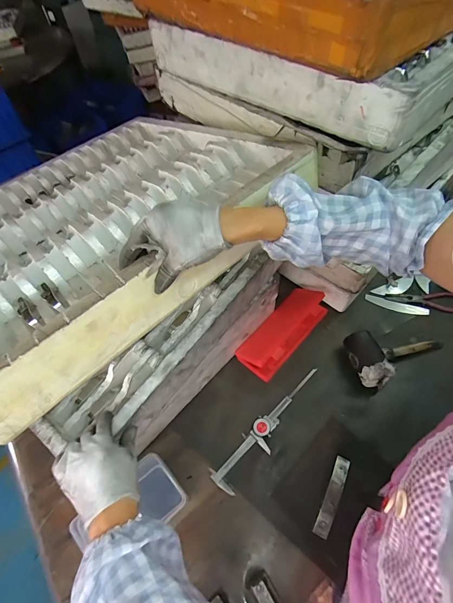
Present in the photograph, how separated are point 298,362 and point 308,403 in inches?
3.92

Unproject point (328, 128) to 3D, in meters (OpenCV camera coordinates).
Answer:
(0.163, -0.277, 0.506)

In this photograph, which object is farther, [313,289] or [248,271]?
[313,289]

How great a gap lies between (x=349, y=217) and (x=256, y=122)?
357 millimetres

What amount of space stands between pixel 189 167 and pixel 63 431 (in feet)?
1.515

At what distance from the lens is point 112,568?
32.1cm

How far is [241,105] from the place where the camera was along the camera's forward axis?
0.583 meters

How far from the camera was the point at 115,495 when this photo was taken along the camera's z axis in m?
0.367

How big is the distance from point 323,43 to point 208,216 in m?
0.297

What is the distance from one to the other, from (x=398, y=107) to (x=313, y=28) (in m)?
0.149

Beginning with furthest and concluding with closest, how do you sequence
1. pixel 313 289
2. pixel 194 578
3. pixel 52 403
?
1. pixel 313 289
2. pixel 194 578
3. pixel 52 403

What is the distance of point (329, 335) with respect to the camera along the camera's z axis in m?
0.822

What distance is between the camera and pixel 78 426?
1.632ft

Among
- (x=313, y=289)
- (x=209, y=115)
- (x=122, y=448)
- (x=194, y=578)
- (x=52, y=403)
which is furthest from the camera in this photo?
(x=313, y=289)

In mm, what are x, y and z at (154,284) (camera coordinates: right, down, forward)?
(-82, -20, 364)

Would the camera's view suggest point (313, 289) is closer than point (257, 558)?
No

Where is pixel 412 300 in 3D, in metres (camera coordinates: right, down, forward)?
(0.506, -0.002, 0.860)

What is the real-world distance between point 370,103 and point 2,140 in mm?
1694

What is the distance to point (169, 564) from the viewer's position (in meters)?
0.373

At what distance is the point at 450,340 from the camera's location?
0.775m

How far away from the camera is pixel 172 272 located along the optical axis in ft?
1.148

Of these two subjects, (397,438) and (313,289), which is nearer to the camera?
(397,438)

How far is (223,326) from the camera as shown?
59.5cm
